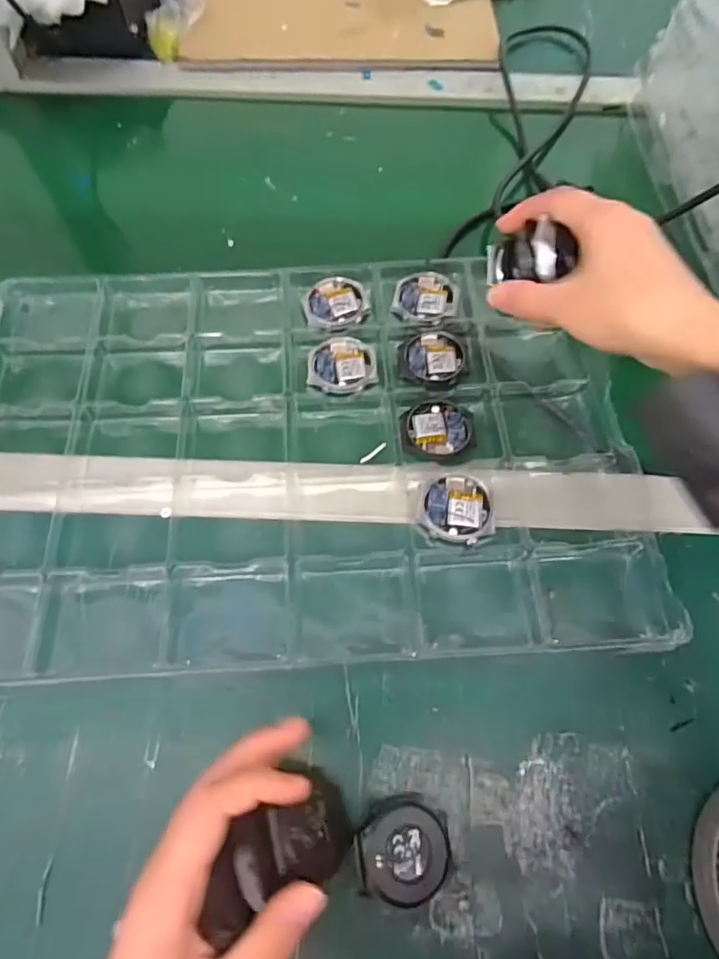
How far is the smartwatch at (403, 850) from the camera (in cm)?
27.3
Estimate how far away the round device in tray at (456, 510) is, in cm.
35.2
